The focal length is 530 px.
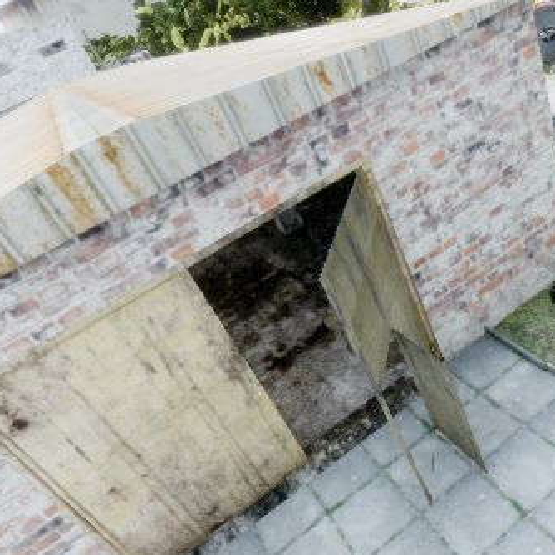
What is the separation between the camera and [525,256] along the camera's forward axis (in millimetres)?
9011

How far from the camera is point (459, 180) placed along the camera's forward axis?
7982mm

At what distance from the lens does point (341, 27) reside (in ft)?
36.8

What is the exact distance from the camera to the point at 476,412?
7.89 m

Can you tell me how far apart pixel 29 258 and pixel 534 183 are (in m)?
7.52

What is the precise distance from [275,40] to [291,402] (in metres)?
9.37

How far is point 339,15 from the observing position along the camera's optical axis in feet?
71.3

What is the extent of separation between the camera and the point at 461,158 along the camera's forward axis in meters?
7.87

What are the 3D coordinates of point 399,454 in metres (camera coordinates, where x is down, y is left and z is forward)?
(2.72, -1.90, 7.97)

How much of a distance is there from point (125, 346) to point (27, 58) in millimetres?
66774

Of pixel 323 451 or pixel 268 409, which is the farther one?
pixel 323 451

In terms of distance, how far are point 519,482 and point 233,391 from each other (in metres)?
4.10

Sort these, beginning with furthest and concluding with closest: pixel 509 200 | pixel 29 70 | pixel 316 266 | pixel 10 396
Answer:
pixel 29 70 → pixel 316 266 → pixel 509 200 → pixel 10 396

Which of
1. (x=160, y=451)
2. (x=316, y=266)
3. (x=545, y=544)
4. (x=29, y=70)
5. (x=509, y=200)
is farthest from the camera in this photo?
(x=29, y=70)

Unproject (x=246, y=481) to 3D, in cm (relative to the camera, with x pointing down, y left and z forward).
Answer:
(310, 41, 828)

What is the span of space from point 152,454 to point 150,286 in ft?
7.87

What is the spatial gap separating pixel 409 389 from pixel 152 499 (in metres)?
4.27

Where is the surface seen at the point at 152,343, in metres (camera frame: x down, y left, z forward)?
(0.83, 1.52, 7.08)

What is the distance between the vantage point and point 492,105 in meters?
7.78

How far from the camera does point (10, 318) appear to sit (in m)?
6.43

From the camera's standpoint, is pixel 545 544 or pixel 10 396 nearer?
pixel 545 544

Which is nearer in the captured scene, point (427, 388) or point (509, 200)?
point (427, 388)

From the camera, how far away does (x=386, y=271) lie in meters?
7.34
